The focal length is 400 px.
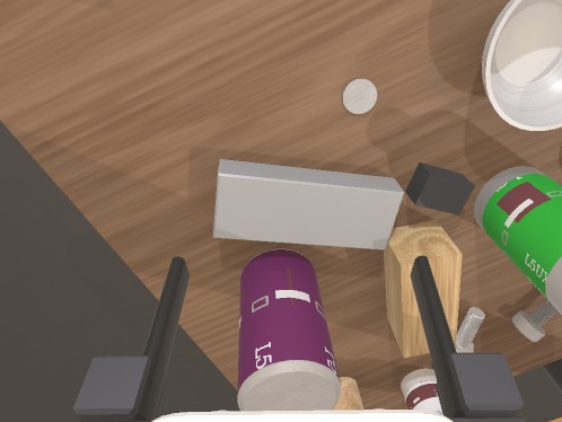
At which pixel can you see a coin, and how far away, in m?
(359, 96), 0.278 m

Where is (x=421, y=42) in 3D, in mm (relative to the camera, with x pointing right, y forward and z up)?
(95, 263, 114)

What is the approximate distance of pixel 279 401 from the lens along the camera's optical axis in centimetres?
25.1

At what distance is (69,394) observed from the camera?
5.094 ft

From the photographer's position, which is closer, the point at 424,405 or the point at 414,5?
the point at 414,5

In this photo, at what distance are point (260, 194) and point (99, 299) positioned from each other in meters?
1.231

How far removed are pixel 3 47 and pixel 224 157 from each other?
0.145m

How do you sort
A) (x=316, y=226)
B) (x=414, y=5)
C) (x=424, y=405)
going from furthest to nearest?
(x=424, y=405) > (x=316, y=226) > (x=414, y=5)

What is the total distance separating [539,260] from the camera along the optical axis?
0.838ft

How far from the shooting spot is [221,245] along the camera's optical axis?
1.102ft

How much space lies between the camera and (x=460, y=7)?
9.99 inches

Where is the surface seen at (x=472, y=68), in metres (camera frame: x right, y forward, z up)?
(0.136, 0.274, 0.101)

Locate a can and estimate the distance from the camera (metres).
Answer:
(283, 337), 0.254 metres

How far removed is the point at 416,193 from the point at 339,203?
0.064m

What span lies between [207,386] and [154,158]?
1501 mm

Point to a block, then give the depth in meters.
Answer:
[304,205], 0.291 meters

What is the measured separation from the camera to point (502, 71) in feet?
0.894

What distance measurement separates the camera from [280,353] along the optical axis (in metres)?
0.244

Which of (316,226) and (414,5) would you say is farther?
(316,226)

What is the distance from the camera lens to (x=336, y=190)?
28.6 centimetres
